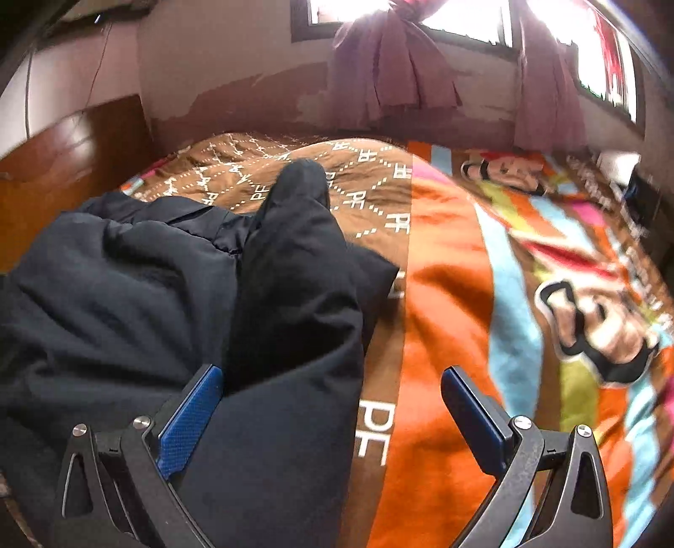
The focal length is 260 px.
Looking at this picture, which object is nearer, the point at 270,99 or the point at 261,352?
the point at 261,352

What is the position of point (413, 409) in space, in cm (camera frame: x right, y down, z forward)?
(4.1, 5.9, 11.6)

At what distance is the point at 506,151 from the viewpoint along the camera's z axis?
29.04 inches

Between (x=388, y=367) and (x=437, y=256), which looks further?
(x=437, y=256)

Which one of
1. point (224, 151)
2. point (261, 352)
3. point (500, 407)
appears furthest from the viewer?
point (224, 151)

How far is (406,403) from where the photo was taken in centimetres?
11.9

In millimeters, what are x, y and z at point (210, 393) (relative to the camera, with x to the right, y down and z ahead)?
(-50, 41, 92)

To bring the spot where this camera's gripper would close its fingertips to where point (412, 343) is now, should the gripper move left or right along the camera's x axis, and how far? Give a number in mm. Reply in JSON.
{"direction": "right", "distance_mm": 45}

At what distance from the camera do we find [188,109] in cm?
88.0

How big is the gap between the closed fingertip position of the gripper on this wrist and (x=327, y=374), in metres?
0.028

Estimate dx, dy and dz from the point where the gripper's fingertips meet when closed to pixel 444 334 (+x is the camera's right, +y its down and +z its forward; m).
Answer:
(0.067, -0.011, 0.016)

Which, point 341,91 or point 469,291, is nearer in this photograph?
point 469,291

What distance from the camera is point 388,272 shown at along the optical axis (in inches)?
6.41

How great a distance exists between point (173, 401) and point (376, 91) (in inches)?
38.09

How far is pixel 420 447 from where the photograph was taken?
103mm

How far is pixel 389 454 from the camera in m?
0.102

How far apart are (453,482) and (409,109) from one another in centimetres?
100.6

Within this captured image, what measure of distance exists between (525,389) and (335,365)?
147 mm

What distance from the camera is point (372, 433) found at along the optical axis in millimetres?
110

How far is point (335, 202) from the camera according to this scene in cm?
30.0

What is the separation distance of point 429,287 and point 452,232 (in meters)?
0.084

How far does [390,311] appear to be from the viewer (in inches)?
6.30

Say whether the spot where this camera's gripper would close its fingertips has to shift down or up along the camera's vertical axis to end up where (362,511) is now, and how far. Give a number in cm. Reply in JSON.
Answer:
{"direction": "down", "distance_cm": 6.0}

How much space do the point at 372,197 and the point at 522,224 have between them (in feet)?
1.104

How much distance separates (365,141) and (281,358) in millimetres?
402

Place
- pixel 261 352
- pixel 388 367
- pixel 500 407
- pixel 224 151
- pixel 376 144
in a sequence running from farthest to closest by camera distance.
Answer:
pixel 224 151, pixel 376 144, pixel 388 367, pixel 261 352, pixel 500 407

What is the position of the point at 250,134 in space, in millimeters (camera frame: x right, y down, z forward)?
(-297, -576, 774)
